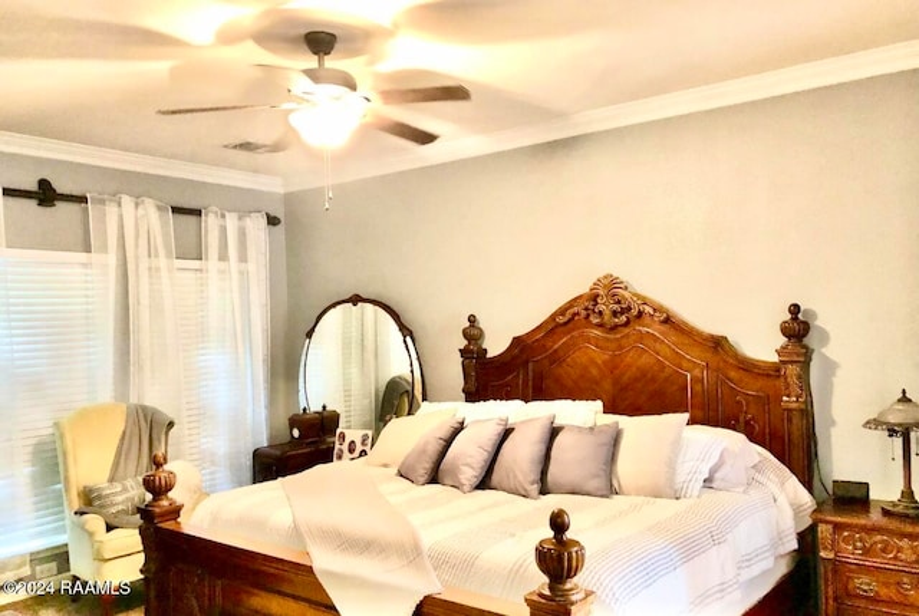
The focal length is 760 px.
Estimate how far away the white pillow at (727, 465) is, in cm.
312.9
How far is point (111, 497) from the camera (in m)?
3.98
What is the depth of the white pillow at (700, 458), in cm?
311.1
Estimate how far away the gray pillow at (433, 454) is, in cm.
357.0
